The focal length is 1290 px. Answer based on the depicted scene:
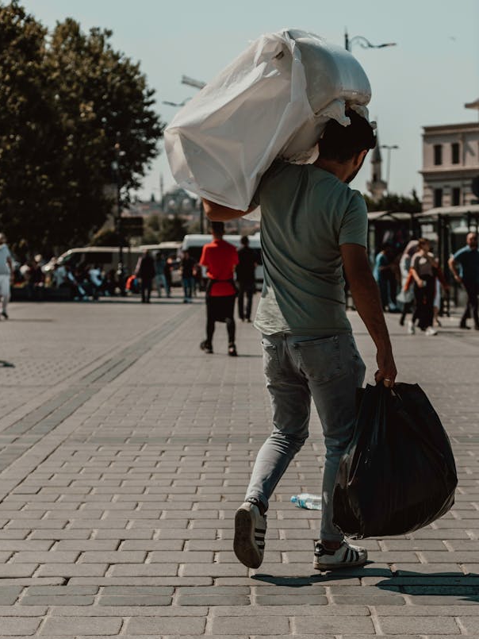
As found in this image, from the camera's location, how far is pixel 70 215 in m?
48.6

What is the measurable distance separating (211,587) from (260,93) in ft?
6.08

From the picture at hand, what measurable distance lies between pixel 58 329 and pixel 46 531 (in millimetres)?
18174

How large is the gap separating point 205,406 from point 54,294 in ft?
117

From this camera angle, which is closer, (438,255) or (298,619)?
(298,619)

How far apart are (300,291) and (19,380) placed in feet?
28.4

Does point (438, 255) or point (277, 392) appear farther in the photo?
point (438, 255)

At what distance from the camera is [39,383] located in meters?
12.8

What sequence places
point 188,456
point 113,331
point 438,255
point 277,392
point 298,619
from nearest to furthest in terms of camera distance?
point 298,619 < point 277,392 < point 188,456 < point 113,331 < point 438,255

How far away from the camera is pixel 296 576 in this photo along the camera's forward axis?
4884 mm

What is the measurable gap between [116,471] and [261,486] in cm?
251

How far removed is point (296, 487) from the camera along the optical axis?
6.84m

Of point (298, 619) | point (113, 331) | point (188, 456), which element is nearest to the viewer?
point (298, 619)

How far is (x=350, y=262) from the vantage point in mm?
4692

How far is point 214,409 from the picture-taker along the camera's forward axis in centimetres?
1052

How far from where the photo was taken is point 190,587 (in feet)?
15.5

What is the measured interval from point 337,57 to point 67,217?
44.2 meters

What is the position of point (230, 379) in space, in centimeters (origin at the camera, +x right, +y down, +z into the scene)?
(-9, 62, 1333)

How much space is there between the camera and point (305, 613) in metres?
4.36

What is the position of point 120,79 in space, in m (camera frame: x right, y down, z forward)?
(-5.96, -11.96, 64.55)

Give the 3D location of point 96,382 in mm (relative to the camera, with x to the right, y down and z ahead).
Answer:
(-1431, 626, 12858)

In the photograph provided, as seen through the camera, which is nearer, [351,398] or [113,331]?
[351,398]

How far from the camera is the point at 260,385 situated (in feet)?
41.2
